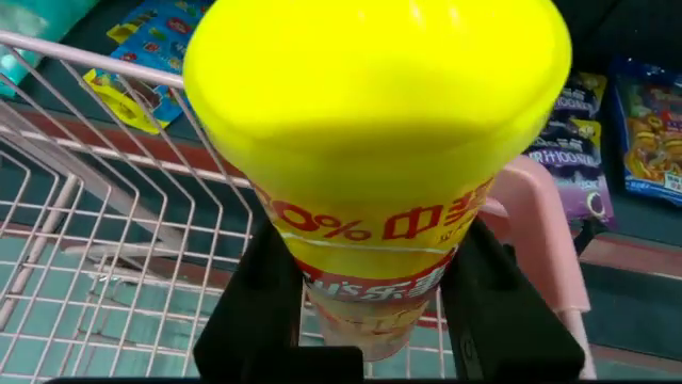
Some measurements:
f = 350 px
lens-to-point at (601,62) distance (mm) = 533
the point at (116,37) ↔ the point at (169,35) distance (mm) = 68
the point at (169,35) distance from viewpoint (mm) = 450
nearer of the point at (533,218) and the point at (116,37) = point at (533,218)
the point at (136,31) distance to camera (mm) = 446
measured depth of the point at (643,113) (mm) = 475
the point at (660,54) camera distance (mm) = 523
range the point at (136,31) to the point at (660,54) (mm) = 752
